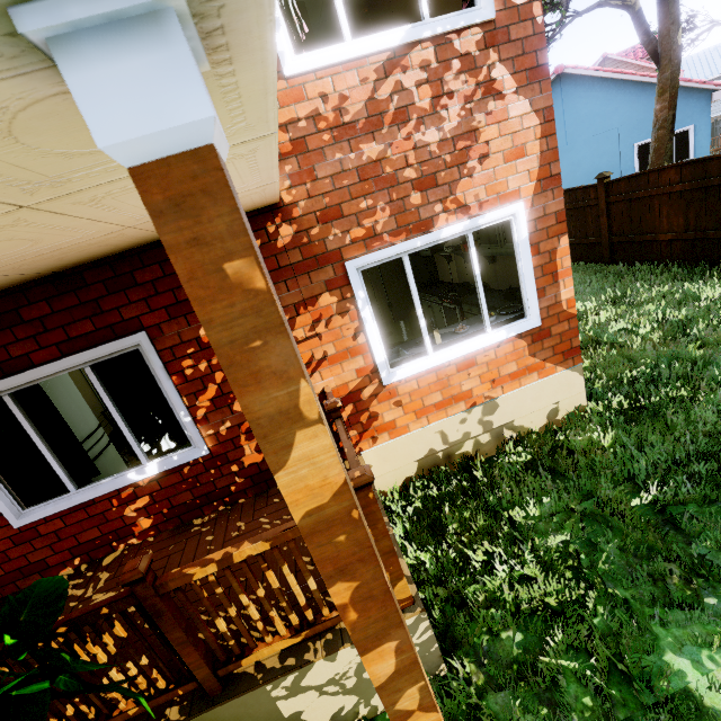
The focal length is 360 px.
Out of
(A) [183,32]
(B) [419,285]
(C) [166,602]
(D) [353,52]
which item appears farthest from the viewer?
(B) [419,285]

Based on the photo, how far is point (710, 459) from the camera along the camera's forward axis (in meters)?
3.53

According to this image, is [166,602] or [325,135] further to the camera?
[325,135]

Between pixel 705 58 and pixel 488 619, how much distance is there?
63.3 m

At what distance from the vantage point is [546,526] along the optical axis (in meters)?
3.47

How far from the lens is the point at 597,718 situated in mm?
2213

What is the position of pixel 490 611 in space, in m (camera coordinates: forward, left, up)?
(2.78, -1.00, -1.94)

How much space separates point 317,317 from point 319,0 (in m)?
5.66

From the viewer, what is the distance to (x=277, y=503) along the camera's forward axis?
3.84 metres

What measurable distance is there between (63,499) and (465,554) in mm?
4051

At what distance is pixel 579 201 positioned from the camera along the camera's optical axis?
10227 mm

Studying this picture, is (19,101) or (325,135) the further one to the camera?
(325,135)

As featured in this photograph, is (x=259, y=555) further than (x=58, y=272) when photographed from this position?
No

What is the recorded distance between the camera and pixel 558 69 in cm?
1608

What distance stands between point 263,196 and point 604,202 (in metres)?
10.1

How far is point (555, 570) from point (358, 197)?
3727 mm

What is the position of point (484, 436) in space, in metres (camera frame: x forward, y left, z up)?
(4.55, -1.57, -0.96)

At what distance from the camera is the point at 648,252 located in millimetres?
8859

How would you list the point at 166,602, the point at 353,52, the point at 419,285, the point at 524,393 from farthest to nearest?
the point at 419,285
the point at 524,393
the point at 353,52
the point at 166,602

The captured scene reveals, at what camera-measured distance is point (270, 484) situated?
4109 mm

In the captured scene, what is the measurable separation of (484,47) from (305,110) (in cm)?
179

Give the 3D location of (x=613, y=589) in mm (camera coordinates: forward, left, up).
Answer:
(2816, -1976, -1791)

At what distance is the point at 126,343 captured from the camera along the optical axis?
11.0 feet
